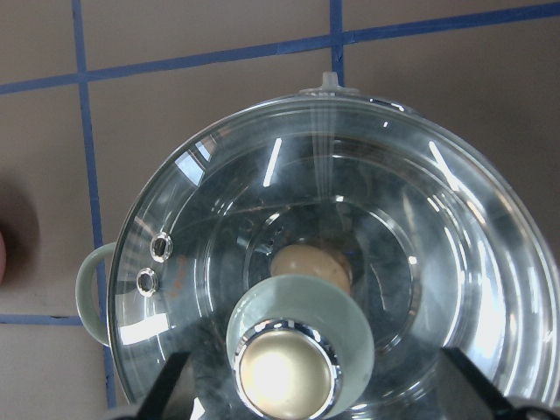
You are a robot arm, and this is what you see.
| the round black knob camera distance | Round black knob not visible. |
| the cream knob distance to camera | 154 mm. |
